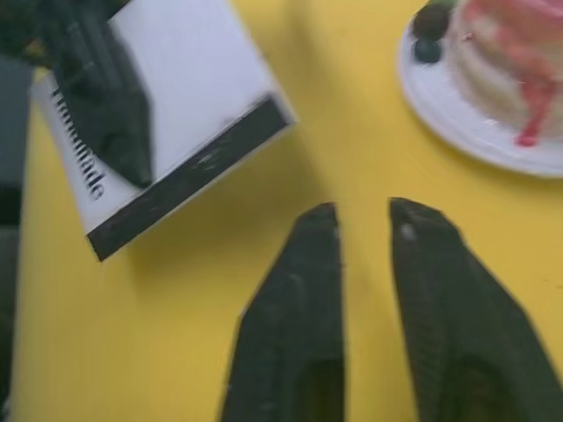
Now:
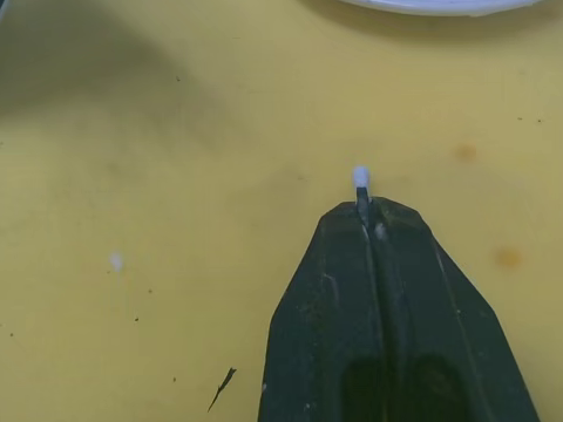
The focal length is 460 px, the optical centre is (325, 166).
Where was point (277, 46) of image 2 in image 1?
[381, 158]
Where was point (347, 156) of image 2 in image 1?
hidden
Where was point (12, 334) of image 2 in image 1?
[180, 342]
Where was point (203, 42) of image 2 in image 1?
[328, 143]
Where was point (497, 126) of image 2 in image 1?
[526, 281]
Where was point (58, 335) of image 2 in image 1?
[203, 352]
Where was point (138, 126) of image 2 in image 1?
[271, 211]
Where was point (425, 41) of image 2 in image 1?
[499, 180]
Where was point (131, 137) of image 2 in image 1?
[265, 220]
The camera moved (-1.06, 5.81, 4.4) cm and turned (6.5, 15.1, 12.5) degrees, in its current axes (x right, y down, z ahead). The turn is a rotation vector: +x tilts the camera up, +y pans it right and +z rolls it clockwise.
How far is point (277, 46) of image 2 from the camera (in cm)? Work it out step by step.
In image 1: (381, 158)
Lens distortion: small
Corrected for the turn = (381, 158) rotated by (-6.5, -15.1, -12.5) degrees = (263, 212)
Parallax in y = 212 - 46 = 166 px
Pixels from centre = 212 - 166 = 46 px
Depth = (focal length * move down - pixels from centre * move ahead) / parallax = (460 * 5.81 - 46 * 4.4) / 166 = (2672.6 - 202.4) / 166 = 2470.2 / 166 = 14.9 cm
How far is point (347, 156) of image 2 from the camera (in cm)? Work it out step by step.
In image 1: hidden, so can't triangulate
Depth: about 11.7 cm
